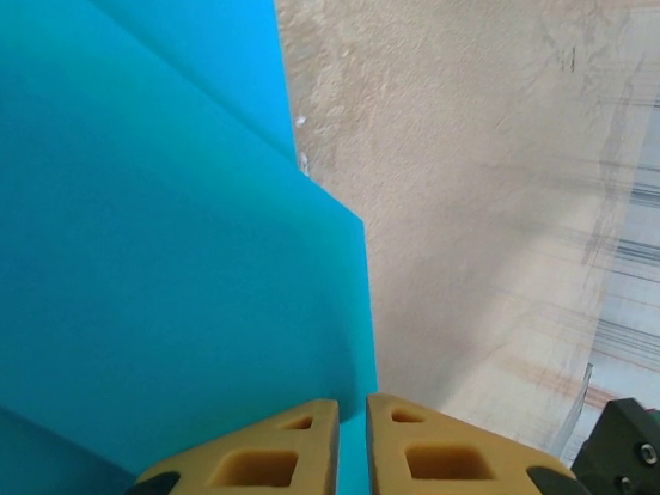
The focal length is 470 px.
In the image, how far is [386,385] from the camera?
0.461 feet

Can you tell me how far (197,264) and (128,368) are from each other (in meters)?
0.017

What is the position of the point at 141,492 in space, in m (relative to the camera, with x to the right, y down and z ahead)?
(-0.024, 0.032, 0.061)

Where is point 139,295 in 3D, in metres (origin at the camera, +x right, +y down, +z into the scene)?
(-0.025, 0.006, 0.063)

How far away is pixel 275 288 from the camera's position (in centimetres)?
8.1

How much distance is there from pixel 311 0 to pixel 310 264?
0.046 metres

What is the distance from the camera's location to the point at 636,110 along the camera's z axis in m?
0.404

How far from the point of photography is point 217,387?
0.246ft

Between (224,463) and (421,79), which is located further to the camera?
(421,79)

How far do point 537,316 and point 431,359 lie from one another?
152 millimetres

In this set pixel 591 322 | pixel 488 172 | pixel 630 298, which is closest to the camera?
pixel 488 172

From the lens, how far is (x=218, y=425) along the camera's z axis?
77mm

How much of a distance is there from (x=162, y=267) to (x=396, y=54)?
0.071 m

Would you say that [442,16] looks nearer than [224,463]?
No

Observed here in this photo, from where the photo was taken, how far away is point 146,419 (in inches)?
2.63

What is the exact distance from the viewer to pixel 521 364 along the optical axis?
282 millimetres

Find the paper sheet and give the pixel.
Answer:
(147, 261)

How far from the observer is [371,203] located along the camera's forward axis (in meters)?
0.110
